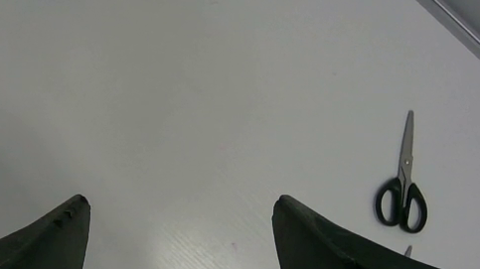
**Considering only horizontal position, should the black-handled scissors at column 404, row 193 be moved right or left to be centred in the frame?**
left

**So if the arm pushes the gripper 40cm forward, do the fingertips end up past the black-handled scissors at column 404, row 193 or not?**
yes

